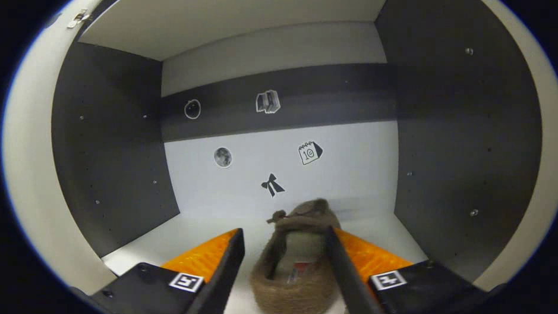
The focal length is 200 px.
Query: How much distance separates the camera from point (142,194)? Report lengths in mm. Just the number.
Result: 322
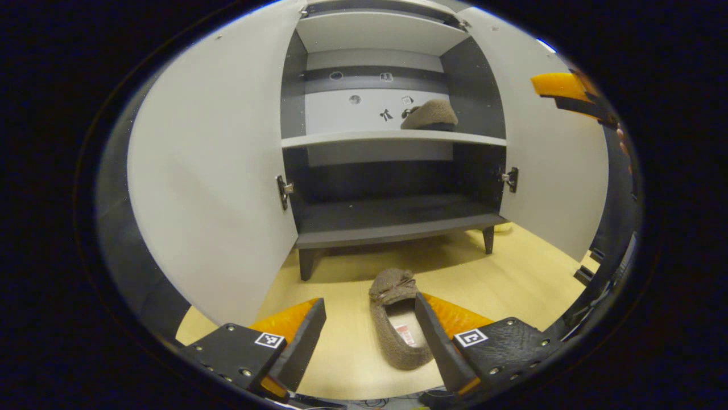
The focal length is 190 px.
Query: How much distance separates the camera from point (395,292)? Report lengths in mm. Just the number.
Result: 234
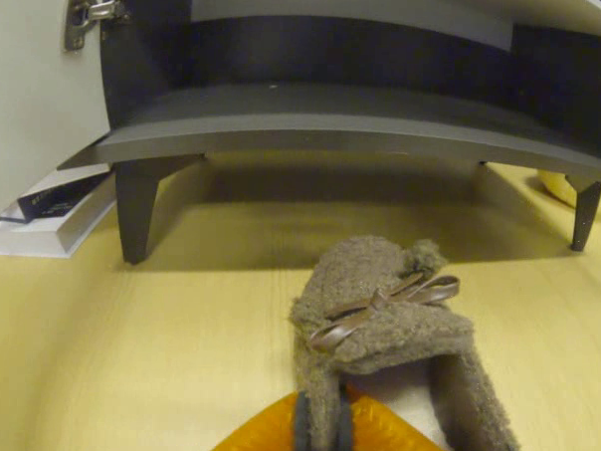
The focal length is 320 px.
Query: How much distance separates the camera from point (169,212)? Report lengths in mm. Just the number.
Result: 311
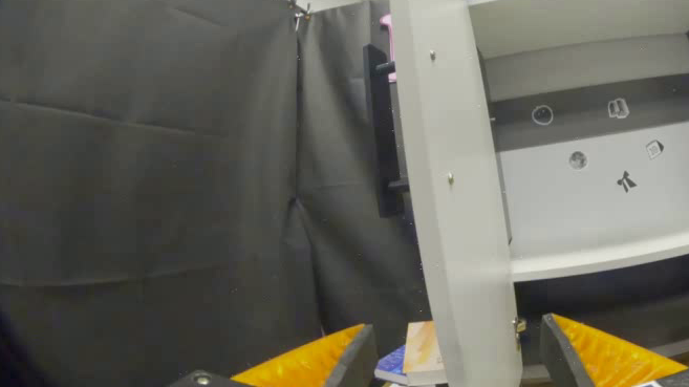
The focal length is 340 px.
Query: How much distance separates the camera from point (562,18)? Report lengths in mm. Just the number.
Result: 421
